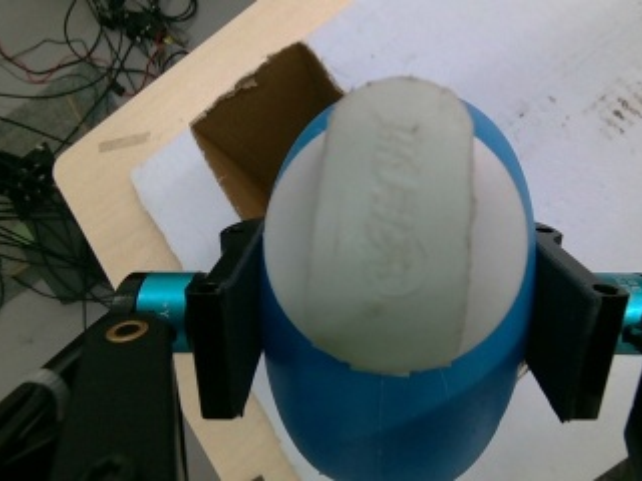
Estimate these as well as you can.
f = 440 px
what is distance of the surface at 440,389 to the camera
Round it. Around 0.08 m.
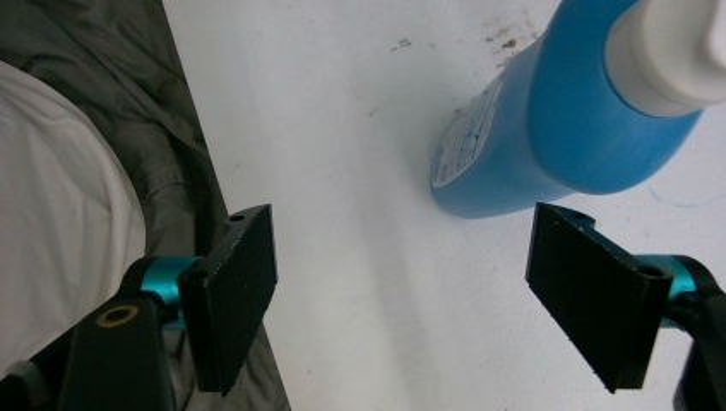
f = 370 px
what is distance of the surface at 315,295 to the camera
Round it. Around 0.26 m.
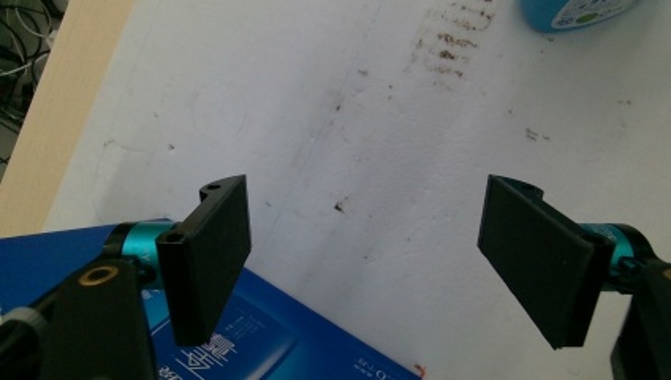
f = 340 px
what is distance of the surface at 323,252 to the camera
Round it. Around 0.27 m.
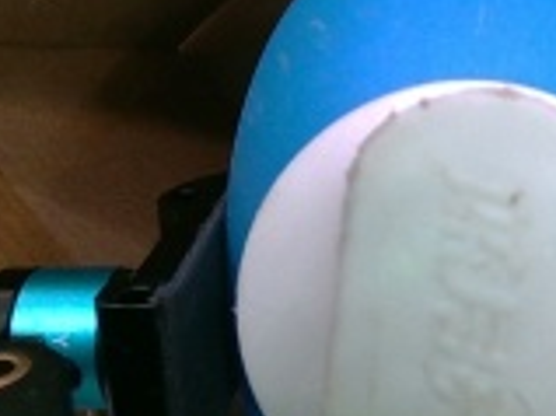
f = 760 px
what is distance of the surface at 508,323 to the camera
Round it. Around 0.07 m.
